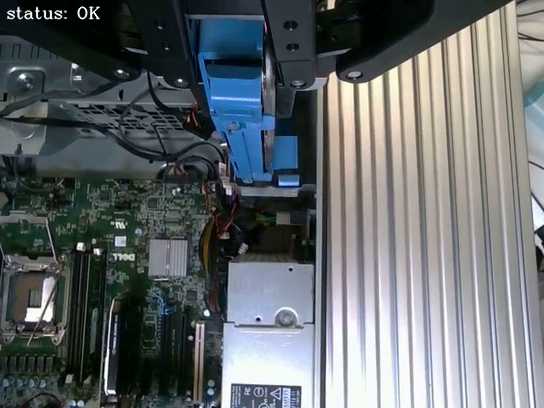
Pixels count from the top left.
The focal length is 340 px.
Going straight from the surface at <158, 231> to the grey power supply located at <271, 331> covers 21.2 centimetres.
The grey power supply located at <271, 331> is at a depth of 24.2 centimetres.
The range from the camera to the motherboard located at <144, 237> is 39.3 centimetres.
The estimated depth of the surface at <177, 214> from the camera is 39.9 centimetres.
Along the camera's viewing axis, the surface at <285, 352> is 24.1 centimetres out.
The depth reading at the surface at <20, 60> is 33.2 centimetres.
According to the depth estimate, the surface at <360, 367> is 40.1 centimetres from the camera.
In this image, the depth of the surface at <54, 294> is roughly 38.8 centimetres.
